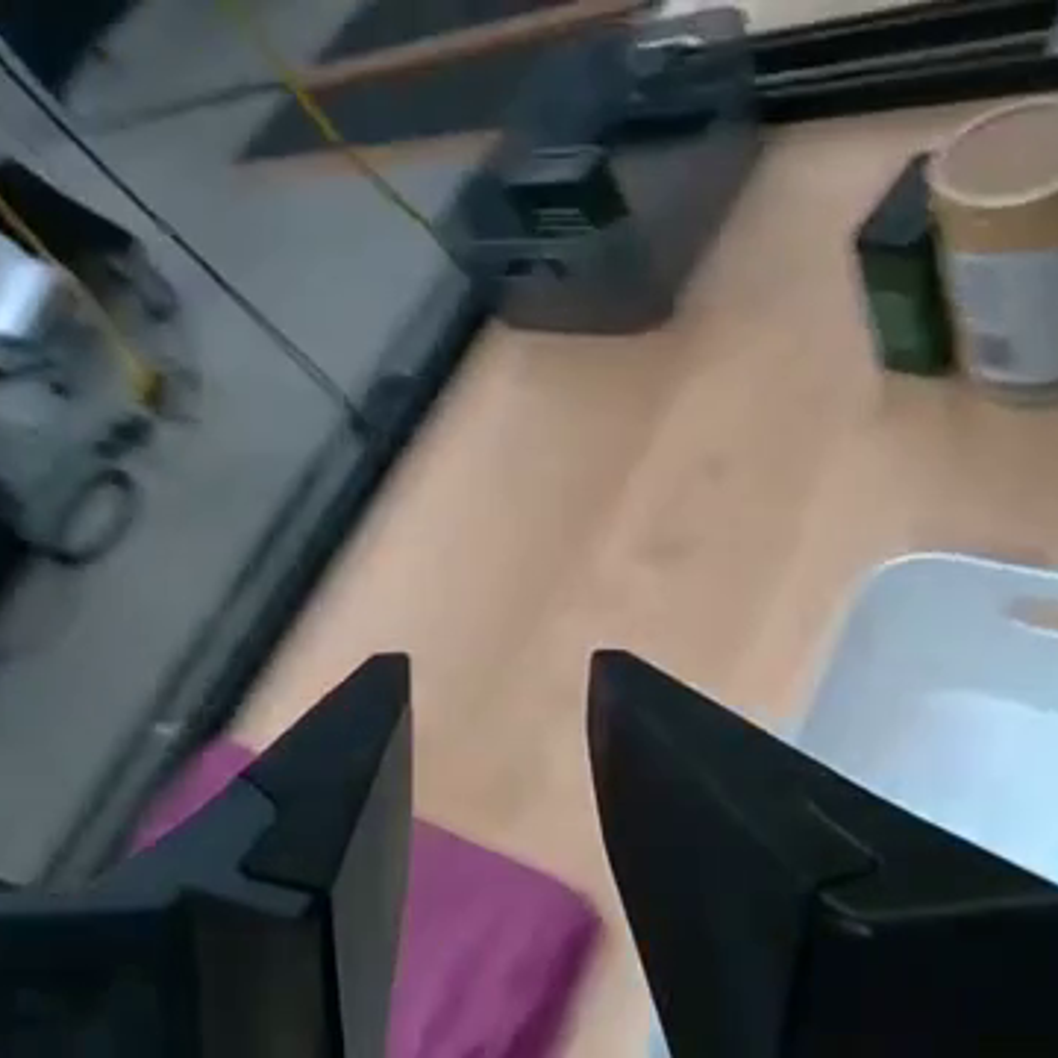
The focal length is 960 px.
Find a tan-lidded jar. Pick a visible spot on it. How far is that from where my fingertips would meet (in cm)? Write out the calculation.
Where the fingertips would meet: pixel (487, 706), depth ≈ 11.0 cm
Tan-lidded jar: pixel (1021, 171), depth ≈ 34.3 cm
Forward = object depth - fingertip depth = 34.3 - 11.0 = 23.3 cm
Right of the fingertips ≈ 21.6 cm
Down from the fingertips ≈ -15.3 cm
Total distance = √(forward² + right² + down²) = √(23.3² + 21.6² + (-15.3)²) = 35.3 cm
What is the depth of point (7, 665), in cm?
227.7
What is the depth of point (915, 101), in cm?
54.2
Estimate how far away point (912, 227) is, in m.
0.383
